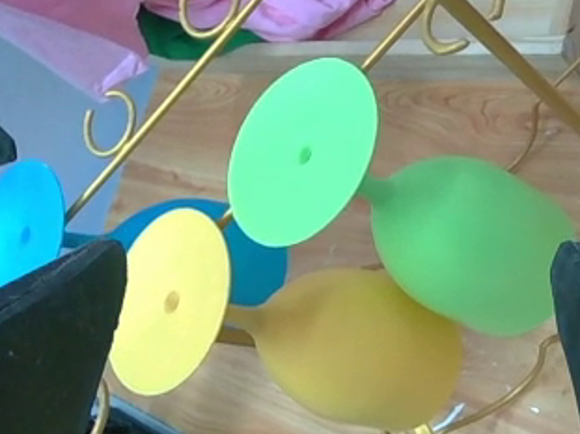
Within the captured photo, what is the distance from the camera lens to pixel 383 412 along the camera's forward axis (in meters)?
0.367

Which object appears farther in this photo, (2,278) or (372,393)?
(2,278)

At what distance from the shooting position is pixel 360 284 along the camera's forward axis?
1.187 ft

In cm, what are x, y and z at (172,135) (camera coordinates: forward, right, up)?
(92.1, -14.5, 10.3)

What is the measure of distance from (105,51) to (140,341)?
1.433 ft

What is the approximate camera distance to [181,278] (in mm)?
300

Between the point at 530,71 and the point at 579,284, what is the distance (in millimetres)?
274

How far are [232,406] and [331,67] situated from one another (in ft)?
1.701

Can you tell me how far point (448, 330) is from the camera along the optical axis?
0.380 metres

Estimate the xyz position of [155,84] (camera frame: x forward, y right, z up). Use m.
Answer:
(0.971, -0.175, 0.176)

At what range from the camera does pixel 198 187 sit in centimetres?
85.7

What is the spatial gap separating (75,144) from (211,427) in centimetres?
44.6

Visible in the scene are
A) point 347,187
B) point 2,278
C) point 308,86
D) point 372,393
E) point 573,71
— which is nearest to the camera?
point 347,187

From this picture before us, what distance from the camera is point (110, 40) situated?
69.4 centimetres

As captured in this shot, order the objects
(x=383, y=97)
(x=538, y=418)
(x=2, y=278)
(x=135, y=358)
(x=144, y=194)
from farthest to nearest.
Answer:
(x=144, y=194) → (x=383, y=97) → (x=538, y=418) → (x=2, y=278) → (x=135, y=358)

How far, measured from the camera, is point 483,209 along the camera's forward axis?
0.320m

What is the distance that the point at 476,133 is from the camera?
62.1 centimetres

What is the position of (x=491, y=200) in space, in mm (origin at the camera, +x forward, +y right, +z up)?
(322, 91, 8)

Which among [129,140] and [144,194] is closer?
[129,140]

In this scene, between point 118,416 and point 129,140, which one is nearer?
point 129,140

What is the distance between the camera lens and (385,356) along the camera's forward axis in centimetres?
35.4

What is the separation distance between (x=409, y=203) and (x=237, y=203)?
7.8 cm
